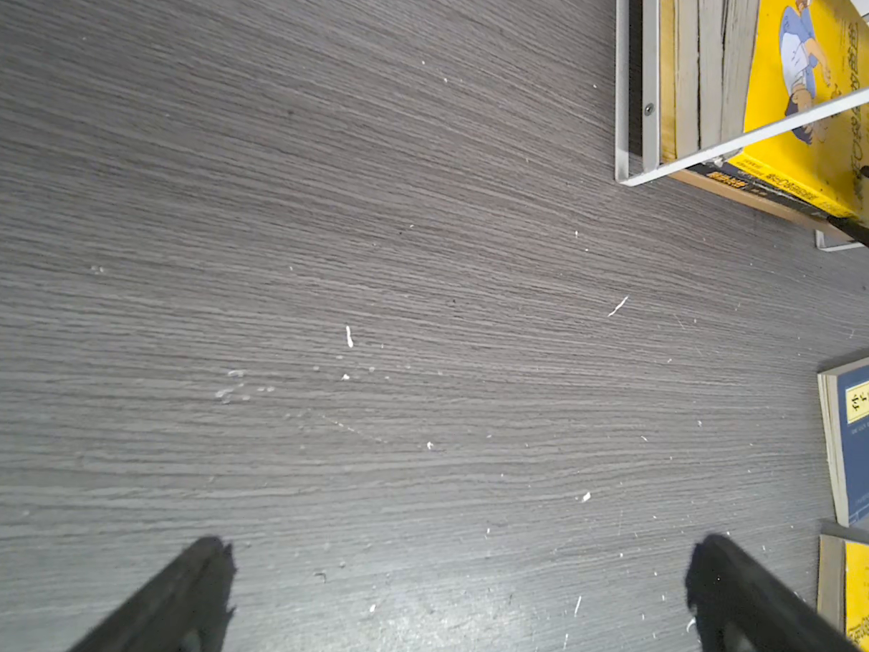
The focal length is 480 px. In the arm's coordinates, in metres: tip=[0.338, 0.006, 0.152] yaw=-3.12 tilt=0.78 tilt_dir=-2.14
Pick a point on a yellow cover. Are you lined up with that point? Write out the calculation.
Yellow cover: pixel (819, 52)
Going straight down, the gripper lands at: (300, 461)
Error right in the image ≈ 0.312 m
Error up in the image ≈ 0.235 m
Image right, in the arm's axes = (cos(yaw), sin(yaw)) = (cos(-3.12), sin(-3.12)) = (-1.000, -0.022)
Image up, in the arm's axes = (-sin(yaw), cos(yaw)) = (0.022, -1.000)
Move = error right * image right + error up * image up = 0.312 * (-1.000, -0.022) + 0.235 * (0.022, -1.000) = (-0.307, -0.242) m
Target = tip + move = (0.338, 0.006) + (-0.307, -0.242) = (0.031, -0.236) m
Length of the move = sqrt((-0.307)^2 + (-0.242)^2) = 0.391 m
Lined up (within 0.02 m)? 0.391 >= 0.02, so no
